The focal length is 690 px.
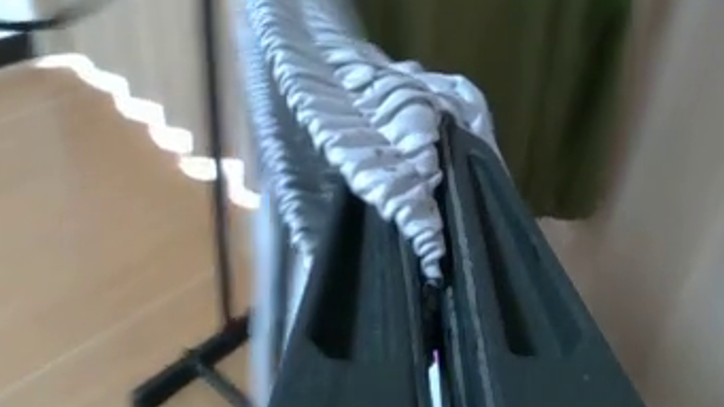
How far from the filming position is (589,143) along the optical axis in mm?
692

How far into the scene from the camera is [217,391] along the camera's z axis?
3.601 feet

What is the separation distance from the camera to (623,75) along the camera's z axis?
0.65m

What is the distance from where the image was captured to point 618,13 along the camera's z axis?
0.61 meters
